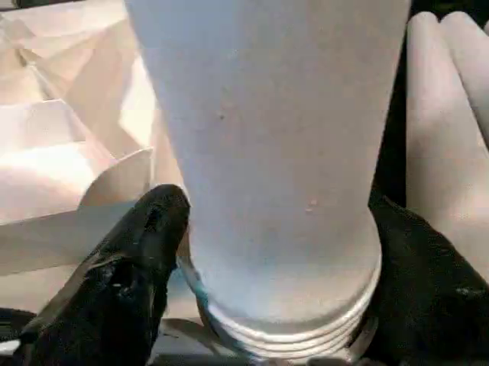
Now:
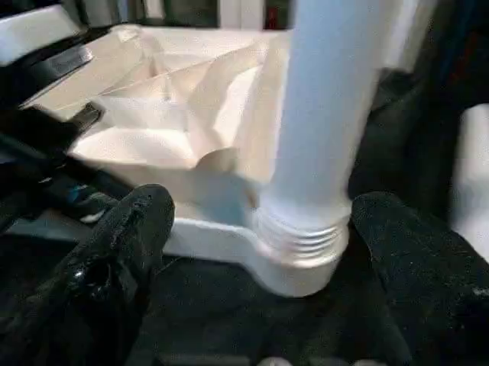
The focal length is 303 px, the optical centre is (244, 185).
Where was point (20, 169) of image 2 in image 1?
out of view
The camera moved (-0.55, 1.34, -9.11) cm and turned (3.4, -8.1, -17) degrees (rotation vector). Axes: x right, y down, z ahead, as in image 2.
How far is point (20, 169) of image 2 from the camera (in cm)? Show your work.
Match in image 1: out of view, so can't triangulate
Estimated depth ≈ 17.6 cm
